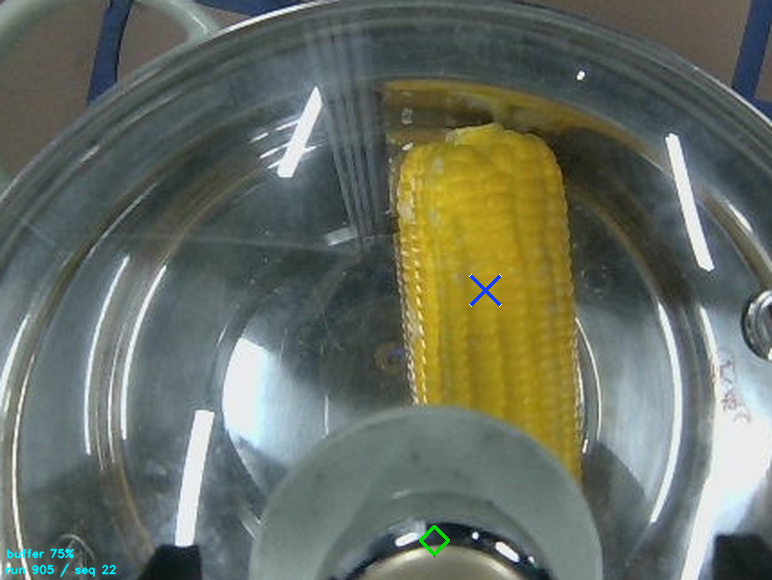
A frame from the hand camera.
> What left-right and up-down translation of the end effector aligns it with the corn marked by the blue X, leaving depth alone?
Right by 1.5 centimetres / up by 3.9 centimetres.
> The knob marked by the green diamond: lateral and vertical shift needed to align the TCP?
Left by 0.5 centimetres / up by 1.4 centimetres.
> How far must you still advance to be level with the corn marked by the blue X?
Roughly 7.6 centimetres.
